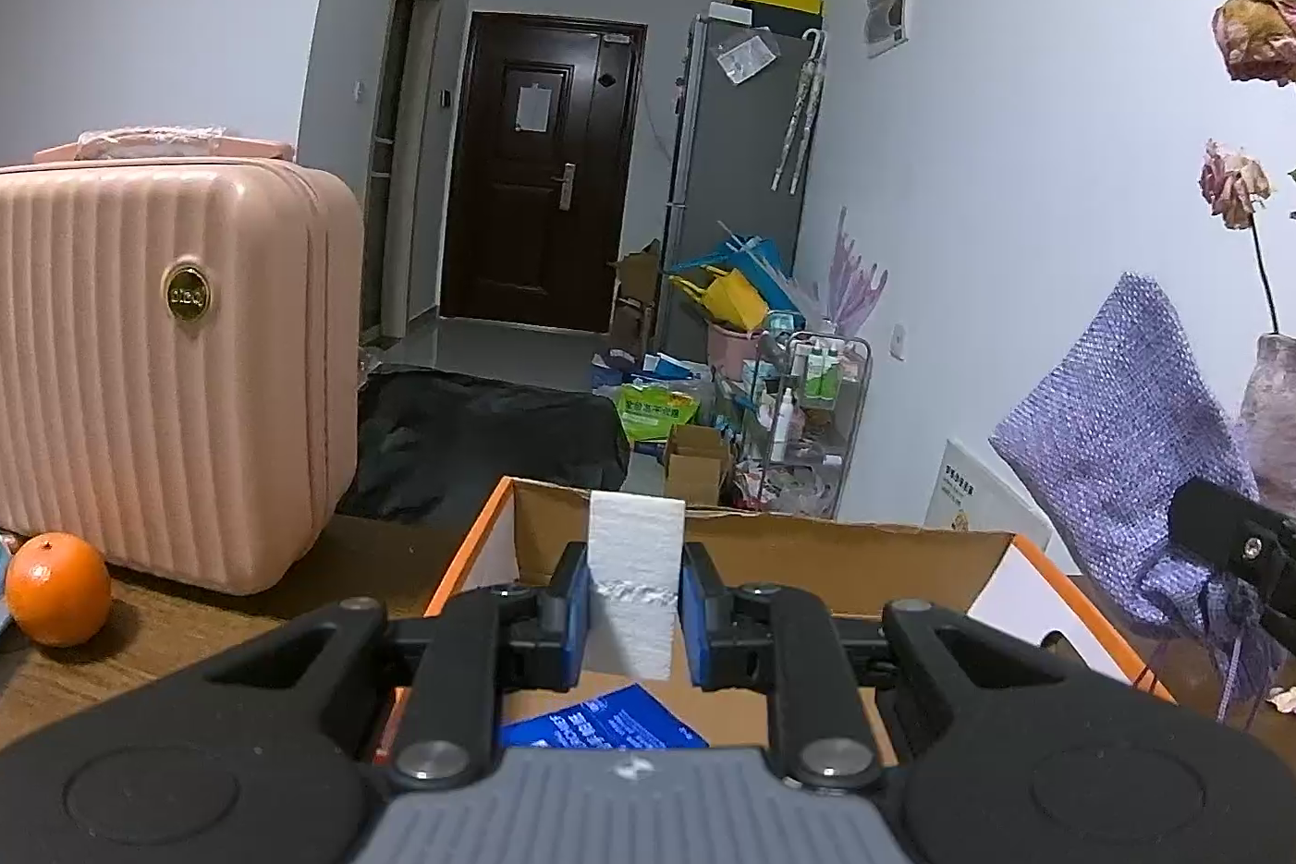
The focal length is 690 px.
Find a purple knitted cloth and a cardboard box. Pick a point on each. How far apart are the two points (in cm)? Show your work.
Purple knitted cloth: pixel (1120, 424), depth ≈ 16.1 cm
Cardboard box: pixel (699, 457), depth ≈ 203.0 cm
Difference across the image ≈ 19.8 cm
Depth difference = 203.0 - 16.1 = 186.9 cm
Distance = √(difference across the image² + depth difference²) = √(19.8² + 186.9²) = 187.9 cm
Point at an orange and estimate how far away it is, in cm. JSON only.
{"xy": [57, 582], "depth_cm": 23.8}
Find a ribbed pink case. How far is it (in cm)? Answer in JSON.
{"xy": [196, 449], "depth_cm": 28.9}
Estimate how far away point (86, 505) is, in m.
0.294
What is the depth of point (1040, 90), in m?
1.060
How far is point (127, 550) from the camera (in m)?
0.303
